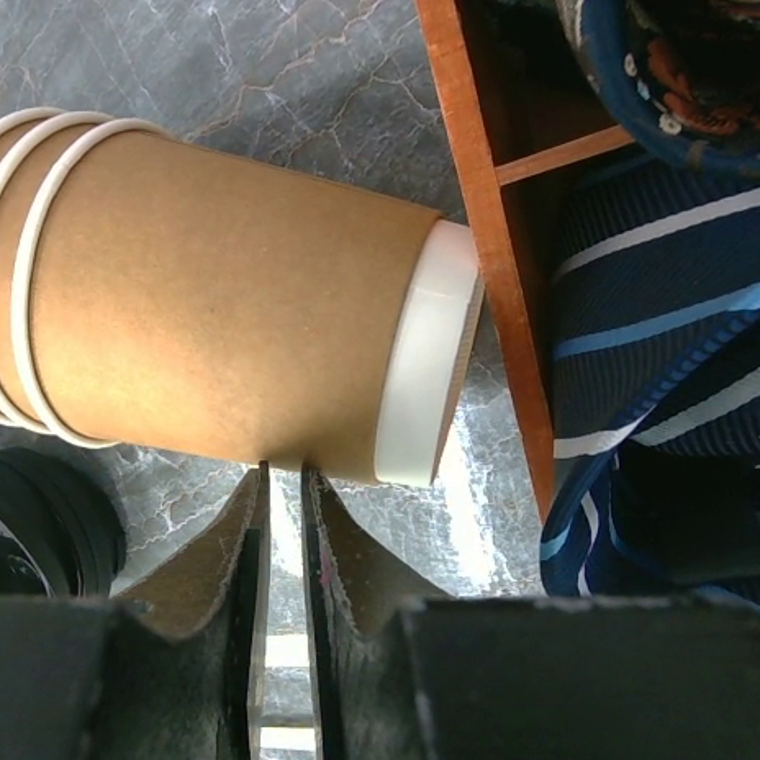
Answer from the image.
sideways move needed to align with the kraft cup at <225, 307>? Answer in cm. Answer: Left 1.2 cm.
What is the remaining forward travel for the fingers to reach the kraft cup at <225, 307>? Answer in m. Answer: 0.016 m.
